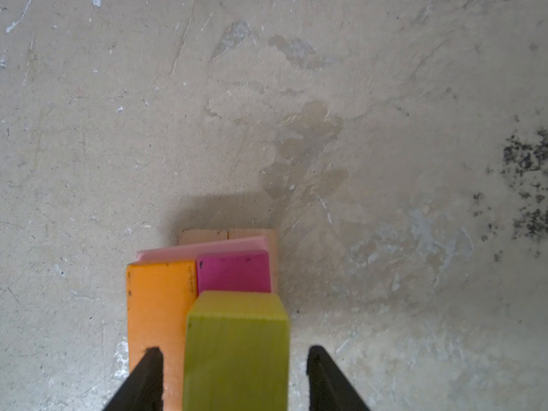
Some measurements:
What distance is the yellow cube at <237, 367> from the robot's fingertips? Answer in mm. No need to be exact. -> 14 millimeters
